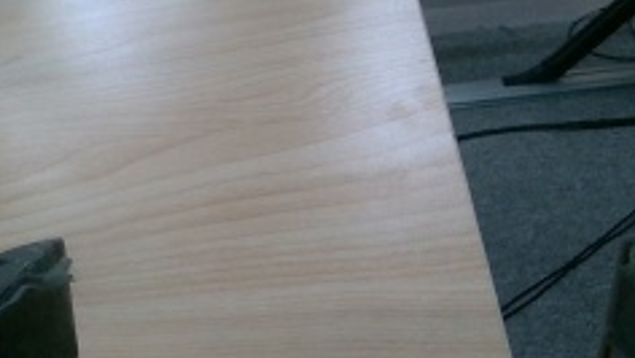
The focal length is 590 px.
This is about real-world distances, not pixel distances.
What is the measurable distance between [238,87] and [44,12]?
186 mm

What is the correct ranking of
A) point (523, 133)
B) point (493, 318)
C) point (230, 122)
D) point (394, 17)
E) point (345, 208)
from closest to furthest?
1. point (493, 318)
2. point (345, 208)
3. point (230, 122)
4. point (394, 17)
5. point (523, 133)

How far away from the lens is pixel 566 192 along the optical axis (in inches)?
43.78

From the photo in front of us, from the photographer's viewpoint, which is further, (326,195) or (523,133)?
(523,133)

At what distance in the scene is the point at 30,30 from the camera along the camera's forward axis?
1.141 ft

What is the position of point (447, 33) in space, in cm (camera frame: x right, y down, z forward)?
(35.2, -39.1, 165.1)

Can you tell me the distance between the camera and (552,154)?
3.938 ft

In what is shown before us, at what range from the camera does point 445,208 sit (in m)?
0.183

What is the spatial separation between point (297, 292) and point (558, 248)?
3.111ft

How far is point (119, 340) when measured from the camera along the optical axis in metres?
0.159

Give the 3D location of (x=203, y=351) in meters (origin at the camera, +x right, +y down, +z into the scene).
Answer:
(-0.031, 0.046, 0.152)

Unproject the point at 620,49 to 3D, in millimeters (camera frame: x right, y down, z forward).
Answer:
(717, -303, 1452)

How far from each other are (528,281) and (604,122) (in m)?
0.472

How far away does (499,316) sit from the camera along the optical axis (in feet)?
0.490

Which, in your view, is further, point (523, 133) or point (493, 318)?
point (523, 133)

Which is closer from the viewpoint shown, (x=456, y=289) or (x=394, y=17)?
(x=456, y=289)

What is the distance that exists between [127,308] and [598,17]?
1379 millimetres

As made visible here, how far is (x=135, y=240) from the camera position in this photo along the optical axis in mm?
190

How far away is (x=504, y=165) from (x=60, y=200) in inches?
42.80

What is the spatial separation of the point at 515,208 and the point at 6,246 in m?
1.018

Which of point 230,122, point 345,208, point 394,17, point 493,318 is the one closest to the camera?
point 493,318

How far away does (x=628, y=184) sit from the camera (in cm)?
110.6

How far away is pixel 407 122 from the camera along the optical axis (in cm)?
22.1
